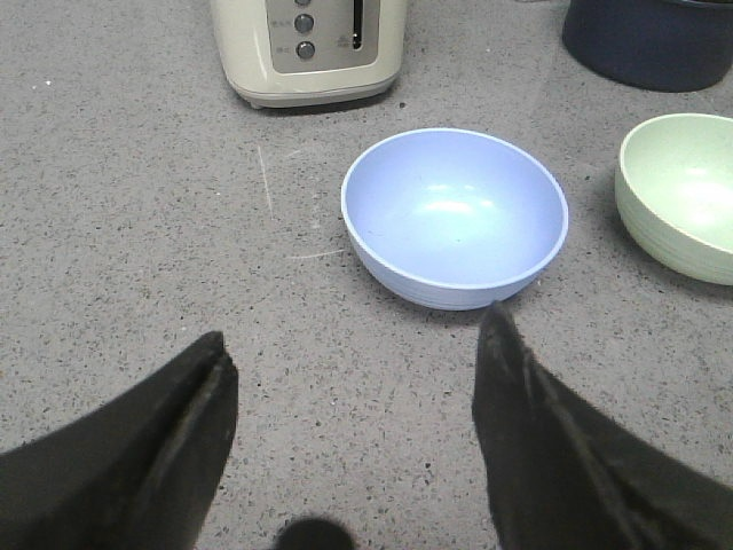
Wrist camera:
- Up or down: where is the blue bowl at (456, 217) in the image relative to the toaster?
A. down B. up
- A
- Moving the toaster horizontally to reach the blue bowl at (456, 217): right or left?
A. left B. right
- B
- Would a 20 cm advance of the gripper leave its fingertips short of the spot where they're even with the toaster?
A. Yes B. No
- A
